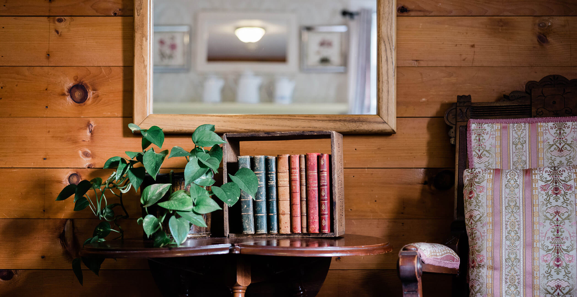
The dark plant pot lies at roughly 1109 mm from the camera.
By my estimate, the red book located at (295, 193) is 1139 mm from the camera.
The wooden crate located at (299, 135) and the tan leather book located at (283, 193) are 137 mm apart.
The estimated distance from the red book located at (295, 193) to the dark green book located at (271, 194) is 55 mm.
The tan leather book located at (283, 193) lies at roughly 1144 mm from the camera.
The 3D distance between the spot at pixel (289, 2) and the dark plant pot located at (160, 210) comes to 694 mm.
